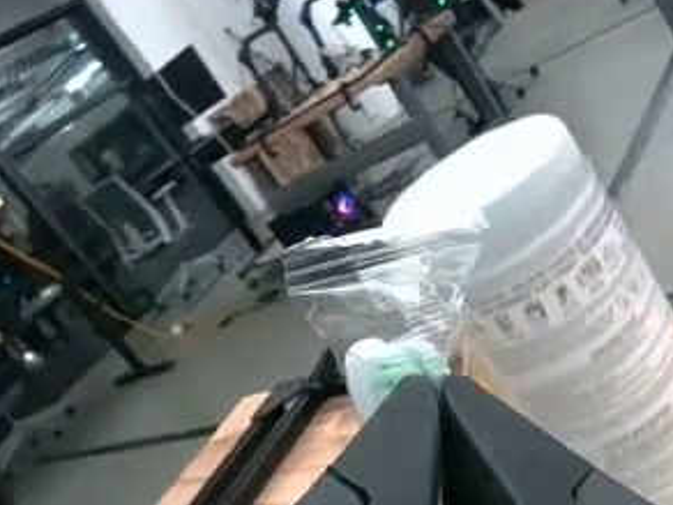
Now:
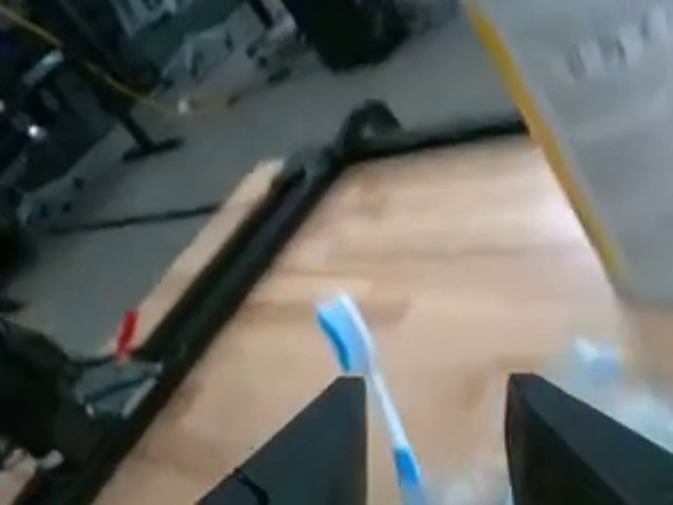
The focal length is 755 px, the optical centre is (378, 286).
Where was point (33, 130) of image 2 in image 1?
[29, 356]
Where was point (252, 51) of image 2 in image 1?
[243, 274]
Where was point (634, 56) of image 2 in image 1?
[553, 314]
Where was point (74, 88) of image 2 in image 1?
[71, 317]
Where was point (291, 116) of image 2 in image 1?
[281, 335]
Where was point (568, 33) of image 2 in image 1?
[494, 298]
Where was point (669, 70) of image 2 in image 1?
[588, 325]
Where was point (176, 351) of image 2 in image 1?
out of view
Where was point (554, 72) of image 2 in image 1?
[487, 330]
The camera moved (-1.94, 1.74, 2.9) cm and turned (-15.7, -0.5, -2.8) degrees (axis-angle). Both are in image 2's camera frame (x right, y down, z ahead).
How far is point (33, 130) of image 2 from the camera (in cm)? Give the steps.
Match in image 1: (29, 356)
Lens distortion: small
Without the rotation = (29, 356) rotated by (15.7, 0.5, 2.8) degrees = (34, 130)
Shift in x = 34 - 33 = 1 px, too small to triangulate
Depth by eye ≈ 432.7 cm
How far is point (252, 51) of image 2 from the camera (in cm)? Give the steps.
Match in image 1: (243, 274)
Lens distortion: small
Without the rotation = (243, 274) rotated by (15.7, 0.5, 2.8) degrees = (250, 54)
Shift in y = 54 - 51 = 3 px, too small to triangulate
Depth by eye ≈ 466.2 cm
